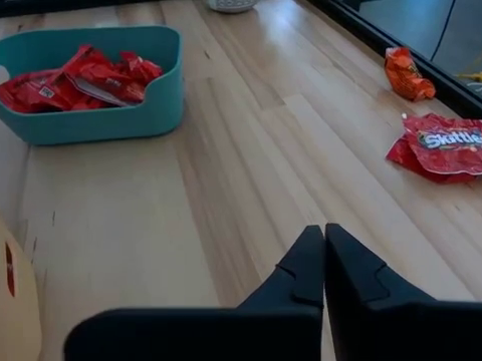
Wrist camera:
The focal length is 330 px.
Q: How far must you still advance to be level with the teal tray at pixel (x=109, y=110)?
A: 6 inches
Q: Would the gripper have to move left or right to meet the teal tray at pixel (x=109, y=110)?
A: left
